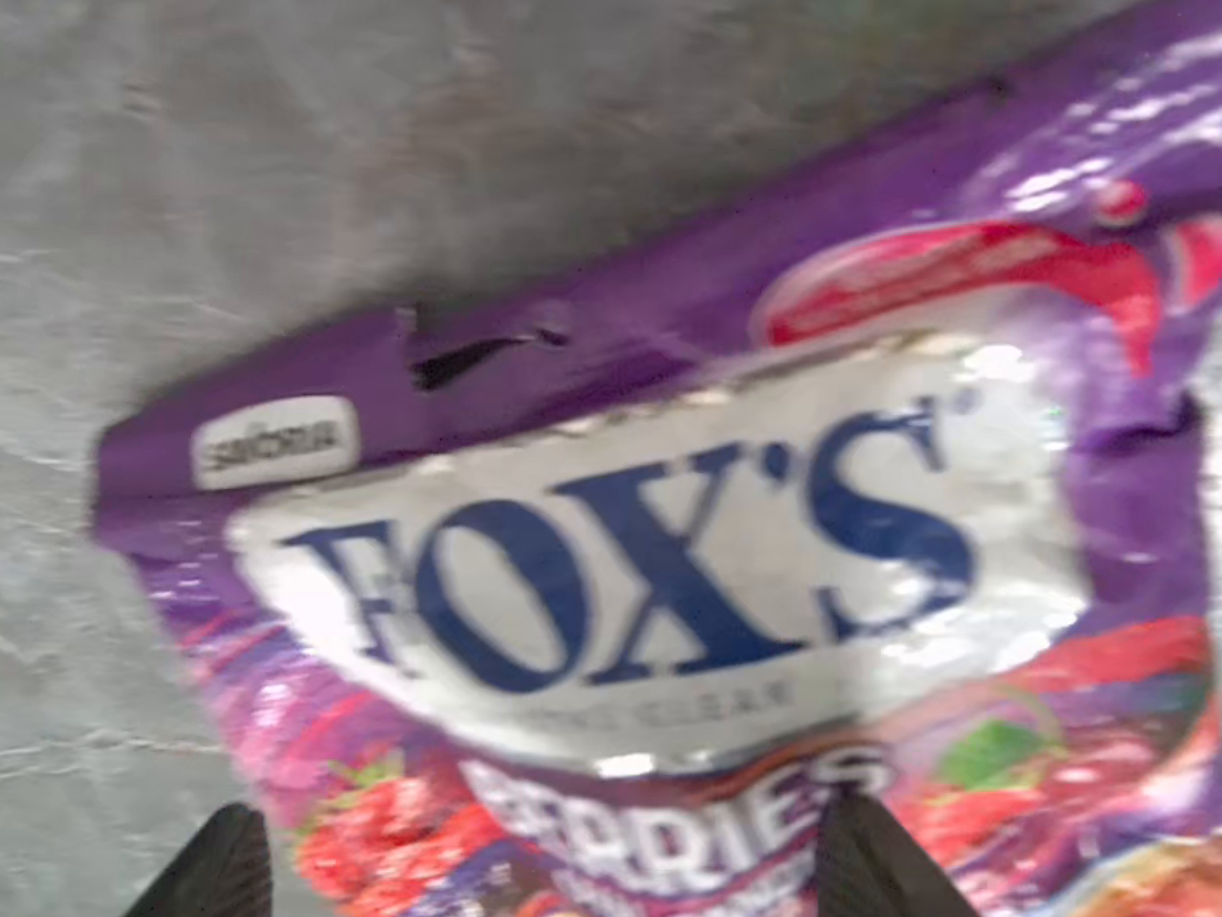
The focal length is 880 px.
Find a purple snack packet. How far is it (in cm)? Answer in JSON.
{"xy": [706, 539], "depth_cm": 8.2}
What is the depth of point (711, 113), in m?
0.096
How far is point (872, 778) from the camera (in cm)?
9.1
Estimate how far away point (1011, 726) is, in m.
0.089
